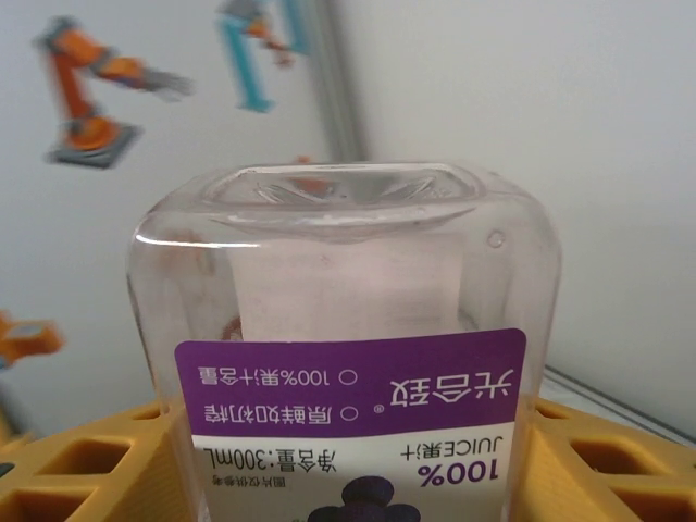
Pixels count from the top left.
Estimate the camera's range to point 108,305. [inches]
Point 108,305 is at a depth of 27.4 in.
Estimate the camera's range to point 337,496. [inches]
Point 337,496 is at a depth of 2.8 in.
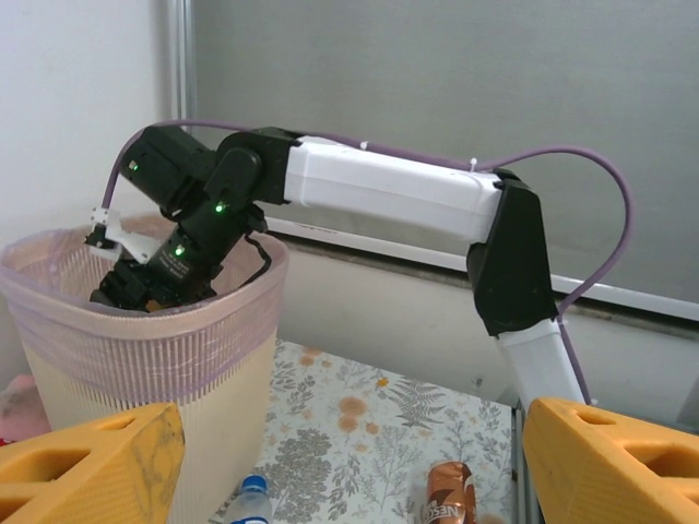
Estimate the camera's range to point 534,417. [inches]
Point 534,417 is at a depth of 3.5 in.
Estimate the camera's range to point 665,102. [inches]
Point 665,102 is at a depth of 24.6 in.
